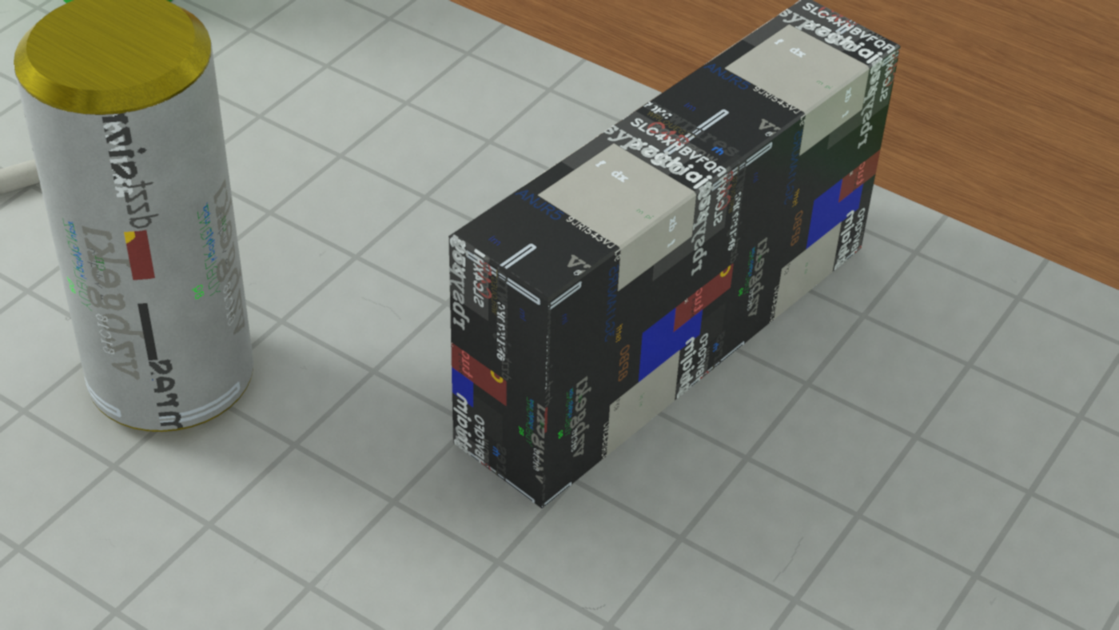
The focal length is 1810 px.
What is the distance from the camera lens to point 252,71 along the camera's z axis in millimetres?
702

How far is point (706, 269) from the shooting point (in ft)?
1.809

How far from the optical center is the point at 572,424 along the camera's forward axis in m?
0.536

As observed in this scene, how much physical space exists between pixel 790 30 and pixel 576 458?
15.4cm

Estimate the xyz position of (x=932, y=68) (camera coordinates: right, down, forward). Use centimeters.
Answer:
(43.3, -28.6, 209.9)

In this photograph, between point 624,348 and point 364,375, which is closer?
point 624,348

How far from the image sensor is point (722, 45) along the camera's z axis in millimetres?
2121

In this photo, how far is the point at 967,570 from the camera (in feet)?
1.765

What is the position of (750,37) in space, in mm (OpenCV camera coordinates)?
(61, -88, 575)

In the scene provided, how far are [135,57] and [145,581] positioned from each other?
0.153 metres

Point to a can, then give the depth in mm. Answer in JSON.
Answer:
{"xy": [139, 207], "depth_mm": 499}

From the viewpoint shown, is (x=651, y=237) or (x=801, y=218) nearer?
(x=651, y=237)

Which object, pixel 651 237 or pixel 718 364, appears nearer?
pixel 651 237

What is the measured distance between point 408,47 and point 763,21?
1.492 metres

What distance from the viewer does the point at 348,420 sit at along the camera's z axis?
0.574 meters

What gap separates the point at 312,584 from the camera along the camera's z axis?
0.528m

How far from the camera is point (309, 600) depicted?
1.718ft

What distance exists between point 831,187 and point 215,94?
20.6cm
